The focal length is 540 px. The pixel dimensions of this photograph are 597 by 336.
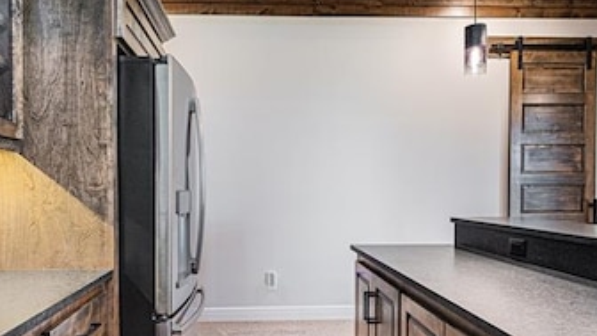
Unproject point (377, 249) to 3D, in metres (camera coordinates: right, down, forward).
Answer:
(0.40, 0.42, 2.72)

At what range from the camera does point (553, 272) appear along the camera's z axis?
1984 mm

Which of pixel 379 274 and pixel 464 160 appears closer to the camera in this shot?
pixel 379 274

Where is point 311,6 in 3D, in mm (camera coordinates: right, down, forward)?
(105, -1381, 4743)

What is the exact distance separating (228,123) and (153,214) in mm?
2659

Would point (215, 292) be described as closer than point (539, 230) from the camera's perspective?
No

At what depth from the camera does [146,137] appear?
207 centimetres

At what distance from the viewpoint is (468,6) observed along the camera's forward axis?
16.2 ft

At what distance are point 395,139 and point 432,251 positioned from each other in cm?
230

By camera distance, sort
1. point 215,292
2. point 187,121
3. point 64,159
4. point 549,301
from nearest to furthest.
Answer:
point 549,301, point 64,159, point 187,121, point 215,292

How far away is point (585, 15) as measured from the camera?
5.02 meters

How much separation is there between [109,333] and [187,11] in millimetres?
3285

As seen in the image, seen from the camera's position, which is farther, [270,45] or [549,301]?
[270,45]

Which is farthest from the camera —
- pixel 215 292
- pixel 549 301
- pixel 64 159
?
pixel 215 292

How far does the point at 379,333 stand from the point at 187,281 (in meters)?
0.88

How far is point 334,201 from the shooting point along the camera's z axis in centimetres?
479

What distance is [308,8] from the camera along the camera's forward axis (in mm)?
4741

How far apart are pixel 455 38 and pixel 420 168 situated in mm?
1185

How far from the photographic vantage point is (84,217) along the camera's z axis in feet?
6.47

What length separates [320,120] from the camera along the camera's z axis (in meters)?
4.80

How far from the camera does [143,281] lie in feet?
6.89

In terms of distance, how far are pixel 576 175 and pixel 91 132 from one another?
14.4 feet

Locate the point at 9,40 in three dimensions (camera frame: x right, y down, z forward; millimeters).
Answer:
(-1006, -443, 1853)
